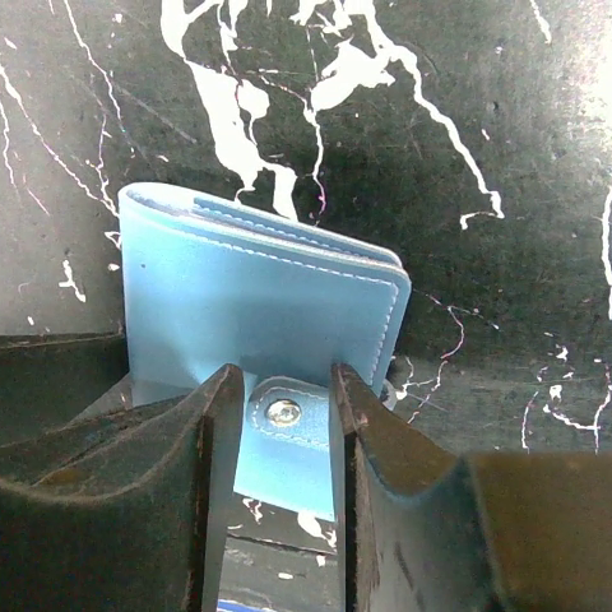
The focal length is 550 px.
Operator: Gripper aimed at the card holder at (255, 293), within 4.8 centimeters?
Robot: yes
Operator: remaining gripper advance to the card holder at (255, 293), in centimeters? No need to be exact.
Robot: 1 centimeter
